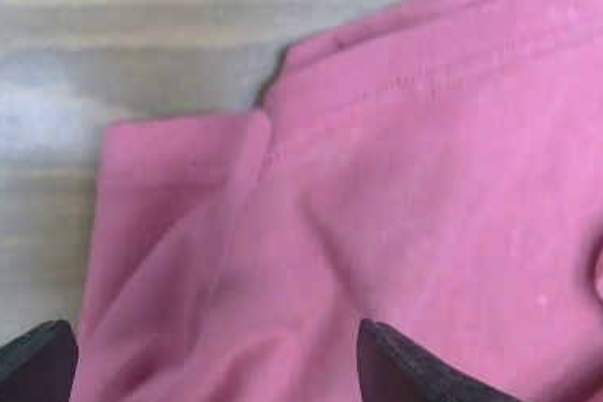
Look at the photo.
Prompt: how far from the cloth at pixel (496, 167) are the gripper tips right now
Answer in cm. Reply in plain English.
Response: I estimate 11.9cm.

